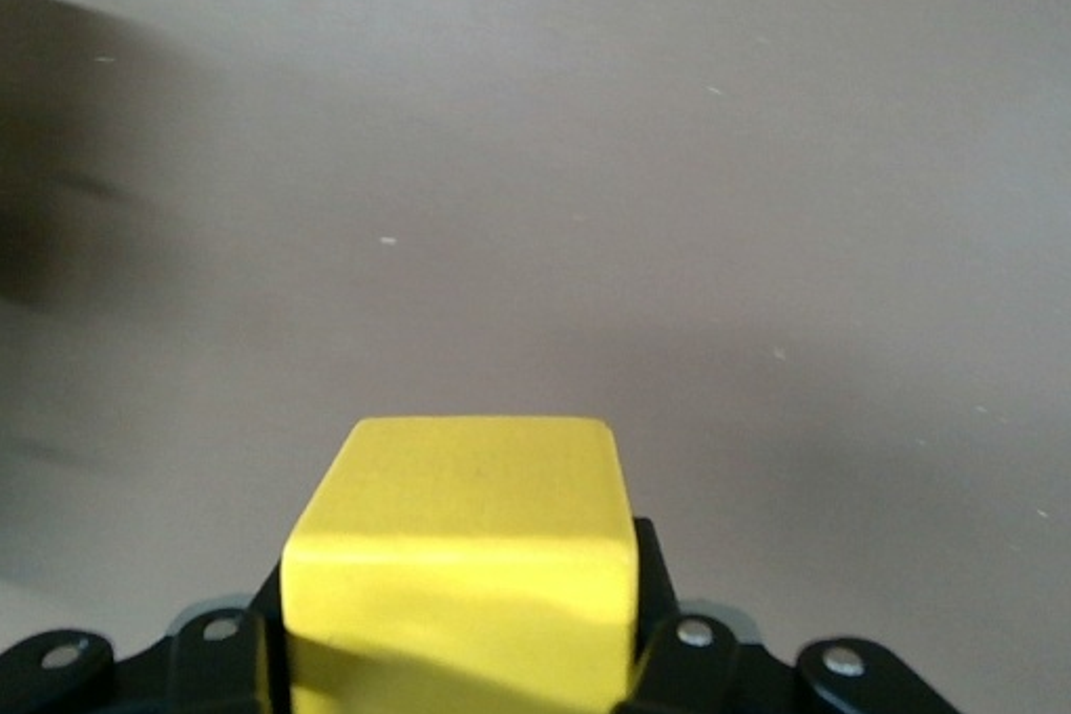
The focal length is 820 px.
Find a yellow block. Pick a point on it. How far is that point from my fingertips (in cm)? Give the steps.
Where the fingertips would meet: pixel (485, 561), depth ≈ 16.4 cm
Yellow block: pixel (460, 555), depth ≈ 11.1 cm
Forward = object depth − fingertip depth = 11.1 − 16.4 = -5.3 cm
Right of the fingertips ≈ 0.0 cm
Down from the fingertips ≈ -2.0 cm
Straight-line distance = √(forward² + right² + down²) = √((-5.3)² + 0.0² + (-2.0)²) = 5.7 cm
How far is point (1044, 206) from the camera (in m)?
0.41
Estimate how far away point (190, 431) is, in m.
0.48
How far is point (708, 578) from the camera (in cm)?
46.0
